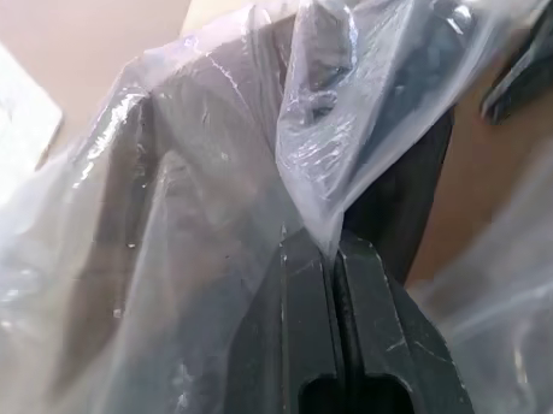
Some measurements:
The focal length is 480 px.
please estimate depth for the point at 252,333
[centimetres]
About 6.7 centimetres.

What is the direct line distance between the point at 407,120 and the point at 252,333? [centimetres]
About 5.6 centimetres.

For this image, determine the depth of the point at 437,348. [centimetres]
About 6.5 centimetres.

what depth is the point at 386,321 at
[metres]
About 0.067 metres.

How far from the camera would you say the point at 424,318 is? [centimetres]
About 6.9 centimetres.

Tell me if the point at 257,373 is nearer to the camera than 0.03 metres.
No.

